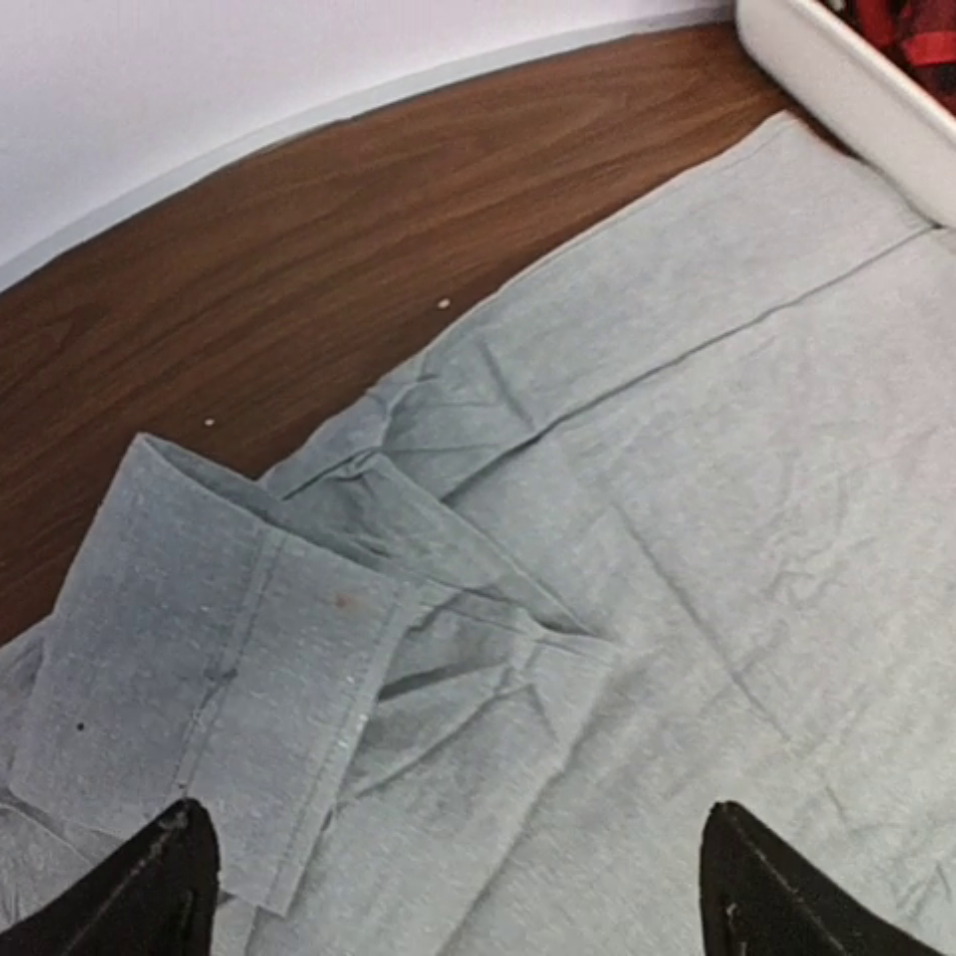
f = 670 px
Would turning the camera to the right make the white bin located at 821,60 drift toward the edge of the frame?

no

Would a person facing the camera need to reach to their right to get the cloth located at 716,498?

no

